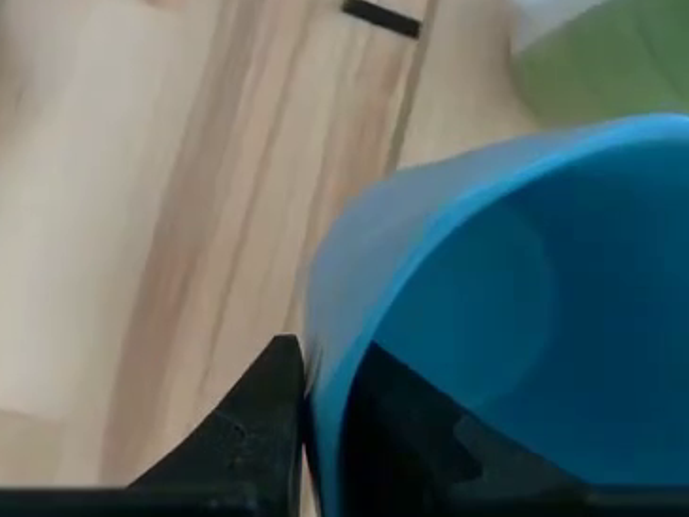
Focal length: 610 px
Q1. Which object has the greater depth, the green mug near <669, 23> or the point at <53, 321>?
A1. the point at <53, 321>

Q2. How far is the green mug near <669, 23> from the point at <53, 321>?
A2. about 30.5 centimetres

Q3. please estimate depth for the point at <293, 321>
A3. about 36.9 centimetres

